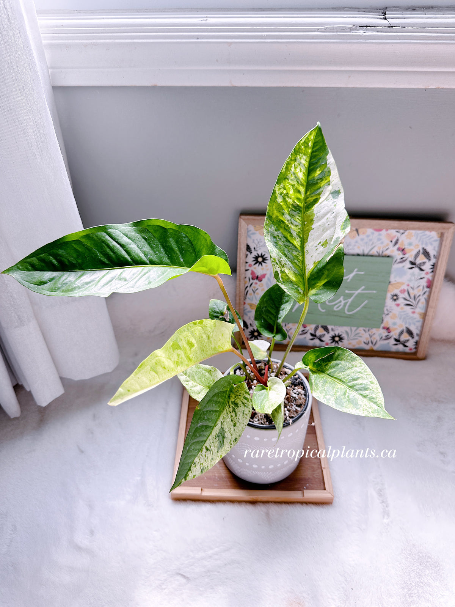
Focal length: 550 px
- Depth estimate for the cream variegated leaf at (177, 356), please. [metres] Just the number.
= 0.490
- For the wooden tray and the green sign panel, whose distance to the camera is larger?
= green sign panel
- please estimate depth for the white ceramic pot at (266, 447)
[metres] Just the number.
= 0.604
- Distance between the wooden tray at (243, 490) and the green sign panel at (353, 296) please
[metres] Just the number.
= 0.301
